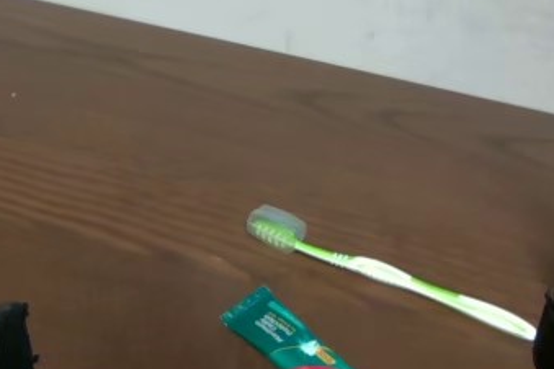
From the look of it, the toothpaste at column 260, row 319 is 0.291 m from the camera.
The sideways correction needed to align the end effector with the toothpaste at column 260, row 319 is 0.006 m to the left.
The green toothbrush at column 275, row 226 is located 0.261 m from the end effector's fingertips.
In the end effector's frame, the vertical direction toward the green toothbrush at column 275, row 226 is down.
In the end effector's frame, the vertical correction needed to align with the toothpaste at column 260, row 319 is 0.145 m down.
